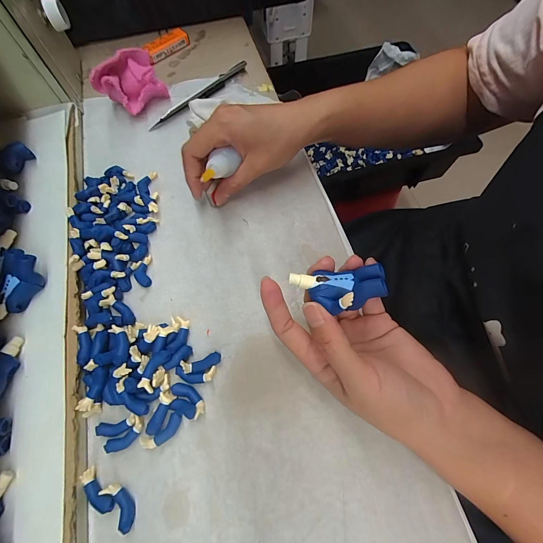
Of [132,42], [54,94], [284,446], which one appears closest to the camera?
[284,446]

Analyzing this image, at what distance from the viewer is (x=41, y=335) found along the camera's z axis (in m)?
0.22

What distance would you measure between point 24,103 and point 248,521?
42.2cm

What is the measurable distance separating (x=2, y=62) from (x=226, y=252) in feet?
0.89

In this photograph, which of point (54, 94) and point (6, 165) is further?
point (54, 94)

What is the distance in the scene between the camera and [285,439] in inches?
7.98

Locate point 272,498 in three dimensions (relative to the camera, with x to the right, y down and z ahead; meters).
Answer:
(0.000, 0.147, 0.190)

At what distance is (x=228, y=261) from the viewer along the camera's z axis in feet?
0.84

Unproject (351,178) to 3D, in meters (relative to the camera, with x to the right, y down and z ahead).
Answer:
(0.130, -0.153, 0.483)

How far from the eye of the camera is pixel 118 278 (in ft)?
0.80

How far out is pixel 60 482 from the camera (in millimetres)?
182

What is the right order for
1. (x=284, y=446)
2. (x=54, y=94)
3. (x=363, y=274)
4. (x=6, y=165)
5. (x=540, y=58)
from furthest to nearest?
(x=54, y=94) → (x=6, y=165) → (x=540, y=58) → (x=284, y=446) → (x=363, y=274)

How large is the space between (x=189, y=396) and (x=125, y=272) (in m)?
0.12

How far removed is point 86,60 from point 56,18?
82 millimetres

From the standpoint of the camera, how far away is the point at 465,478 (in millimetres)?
170

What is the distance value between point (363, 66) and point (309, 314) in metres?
0.67

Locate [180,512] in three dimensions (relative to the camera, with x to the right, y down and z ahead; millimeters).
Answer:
(-58, 154, 189)

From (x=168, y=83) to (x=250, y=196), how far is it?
0.20 metres

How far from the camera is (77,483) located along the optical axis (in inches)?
7.32

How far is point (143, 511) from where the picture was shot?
18.8cm

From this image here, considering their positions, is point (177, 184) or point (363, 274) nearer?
point (363, 274)

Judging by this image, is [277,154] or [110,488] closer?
[110,488]

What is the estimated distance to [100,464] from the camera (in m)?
0.20
